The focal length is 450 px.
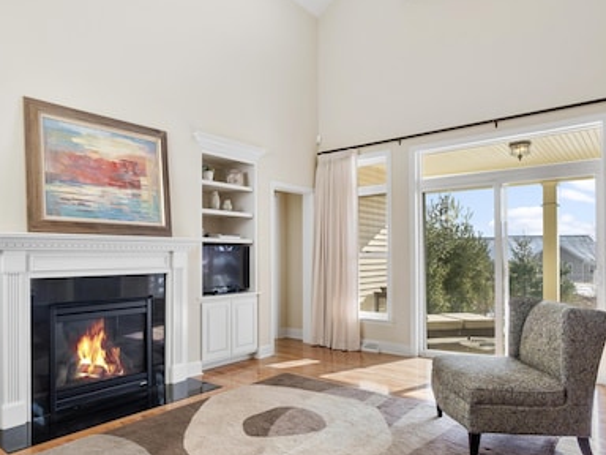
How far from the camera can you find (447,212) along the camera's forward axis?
5.44 m

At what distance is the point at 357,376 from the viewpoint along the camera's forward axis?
14.5ft

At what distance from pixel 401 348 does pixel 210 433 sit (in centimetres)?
312

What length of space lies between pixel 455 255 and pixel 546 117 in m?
1.66

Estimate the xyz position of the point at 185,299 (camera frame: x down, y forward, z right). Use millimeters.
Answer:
(711, 4260, -1164)

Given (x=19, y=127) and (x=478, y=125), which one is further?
(x=478, y=125)

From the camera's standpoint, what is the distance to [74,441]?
8.88ft

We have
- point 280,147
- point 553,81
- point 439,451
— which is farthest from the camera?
point 280,147

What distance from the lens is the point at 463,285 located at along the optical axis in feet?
17.3

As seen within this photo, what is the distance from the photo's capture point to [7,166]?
3.14 m

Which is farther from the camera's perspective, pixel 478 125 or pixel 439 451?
pixel 478 125

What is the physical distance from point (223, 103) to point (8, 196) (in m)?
2.52

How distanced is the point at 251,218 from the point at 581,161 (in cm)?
340

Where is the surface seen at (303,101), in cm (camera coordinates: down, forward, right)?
(-166, 614, -2)

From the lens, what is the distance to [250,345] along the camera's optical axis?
5.01 m

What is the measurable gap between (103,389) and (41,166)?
1.86 metres

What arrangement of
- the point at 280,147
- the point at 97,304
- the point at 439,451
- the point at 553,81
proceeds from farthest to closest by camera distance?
the point at 280,147 > the point at 553,81 > the point at 97,304 > the point at 439,451

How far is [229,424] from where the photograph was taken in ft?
10.1

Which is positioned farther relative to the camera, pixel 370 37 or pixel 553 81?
pixel 370 37

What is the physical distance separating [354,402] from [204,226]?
2.72 meters

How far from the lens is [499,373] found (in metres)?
2.87

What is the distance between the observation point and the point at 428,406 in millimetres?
3579

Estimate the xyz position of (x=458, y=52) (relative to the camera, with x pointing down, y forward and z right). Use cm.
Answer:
(-193, 530, 171)
